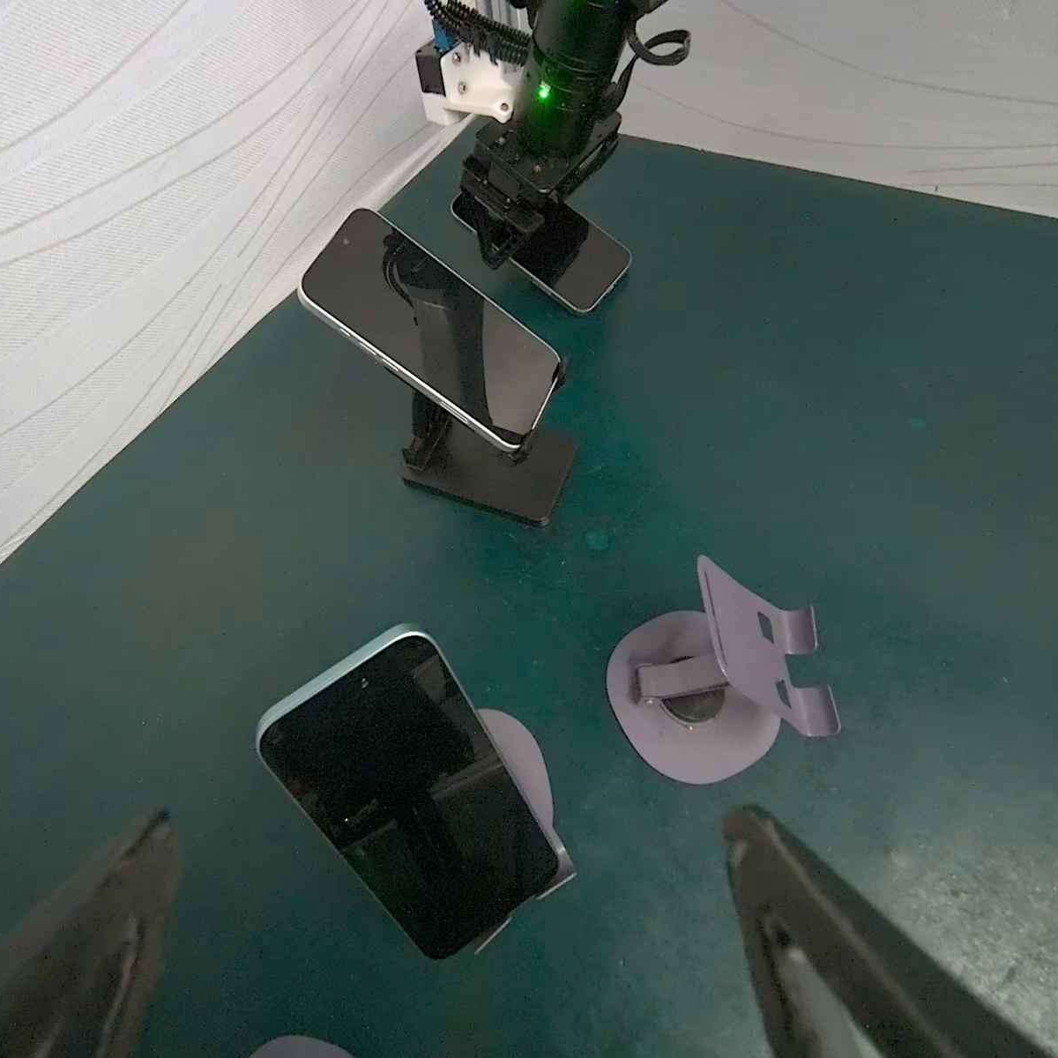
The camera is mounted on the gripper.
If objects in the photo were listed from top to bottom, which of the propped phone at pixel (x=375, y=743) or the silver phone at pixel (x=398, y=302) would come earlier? the silver phone
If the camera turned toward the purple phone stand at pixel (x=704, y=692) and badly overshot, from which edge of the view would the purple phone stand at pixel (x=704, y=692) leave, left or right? left
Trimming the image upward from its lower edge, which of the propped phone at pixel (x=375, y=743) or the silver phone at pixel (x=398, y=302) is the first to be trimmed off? the propped phone
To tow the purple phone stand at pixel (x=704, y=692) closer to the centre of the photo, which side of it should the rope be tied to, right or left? left
